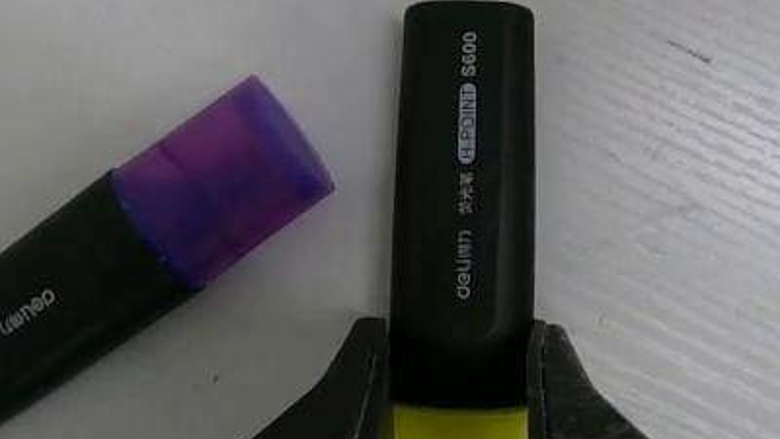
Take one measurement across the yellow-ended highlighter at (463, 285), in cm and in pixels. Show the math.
Real span ~ 2.6 cm
Endpoints: (392, 285), (533, 285)
Span in the image = 533 - 392 = 141 px
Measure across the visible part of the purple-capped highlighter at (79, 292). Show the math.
Real span ~ 2.6 cm
Endpoints: (36, 228), (116, 346)
Span in the image = sqrt((116 - 36)**2 + (346 - 228)**2) = 143 px
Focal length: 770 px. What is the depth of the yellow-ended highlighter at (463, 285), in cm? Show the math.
Distance = focal length * real span / span in the image = 770 * 2.6 / 141 = 14.2 cm
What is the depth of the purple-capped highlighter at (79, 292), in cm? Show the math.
Distance = focal length * real span / span in the image = 770 * 2.6 / 143 = 14.0 cm
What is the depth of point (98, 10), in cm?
14.8
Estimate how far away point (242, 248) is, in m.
0.143
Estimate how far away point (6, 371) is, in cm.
14.1
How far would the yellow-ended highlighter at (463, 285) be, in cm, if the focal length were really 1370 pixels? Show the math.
Distance = focal length * real span / span in the image = 1370 * 2.6 / 141 = 25.3 cm
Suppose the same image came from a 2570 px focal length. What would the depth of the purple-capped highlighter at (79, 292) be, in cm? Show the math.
Distance = focal length * real span / span in the image = 2570 * 2.6 / 143 = 46.7 cm
